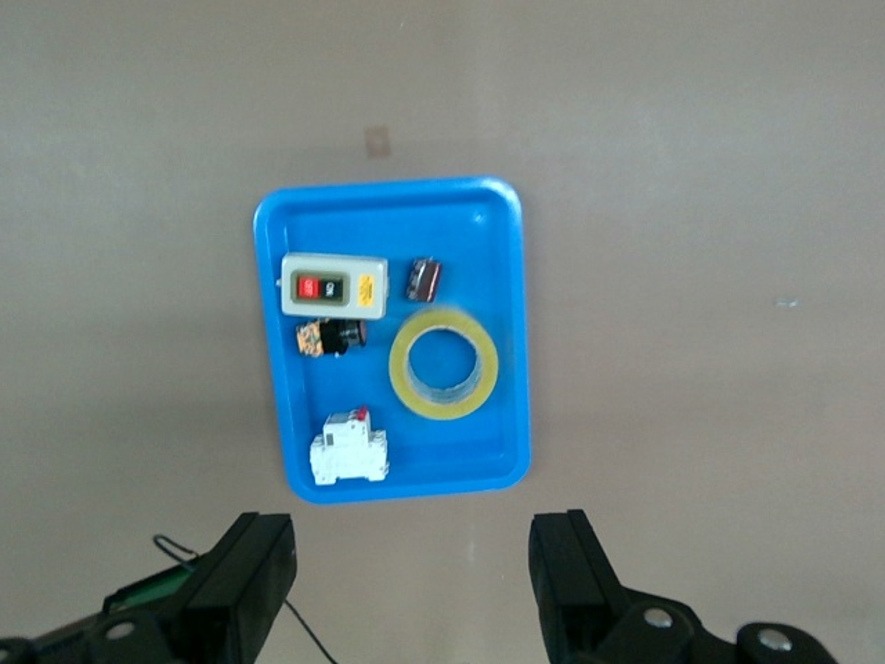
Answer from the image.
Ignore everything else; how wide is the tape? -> 10.8 centimetres
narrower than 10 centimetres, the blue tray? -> No
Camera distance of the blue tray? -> 55.6 centimetres
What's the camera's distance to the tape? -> 55.4 centimetres
